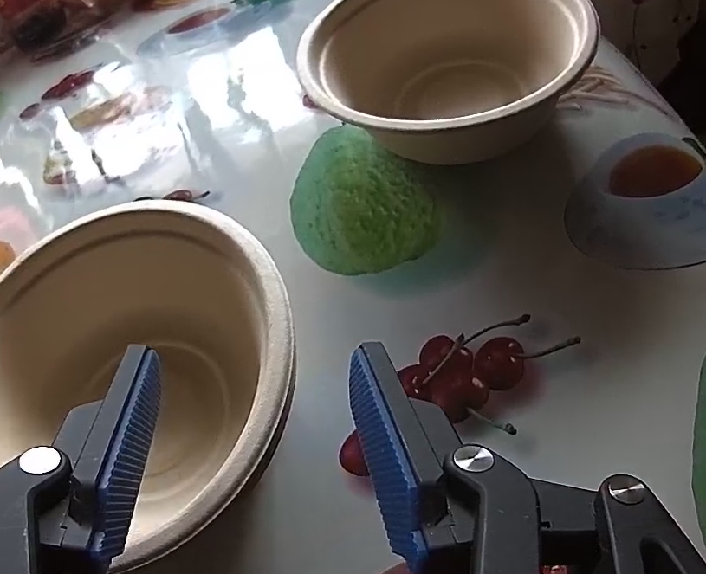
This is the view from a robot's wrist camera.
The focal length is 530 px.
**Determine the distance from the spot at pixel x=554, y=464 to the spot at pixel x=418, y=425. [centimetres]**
They're about 8.6 cm apart.

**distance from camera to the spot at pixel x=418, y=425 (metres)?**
Looks like 0.093 m.

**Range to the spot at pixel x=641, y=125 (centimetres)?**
About 21.1 cm from the camera.

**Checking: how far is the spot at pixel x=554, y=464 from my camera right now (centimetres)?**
Somewhere near 15.4 cm.

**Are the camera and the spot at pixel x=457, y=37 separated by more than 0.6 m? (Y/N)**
N.

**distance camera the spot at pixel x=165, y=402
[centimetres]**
18.6 cm from the camera.

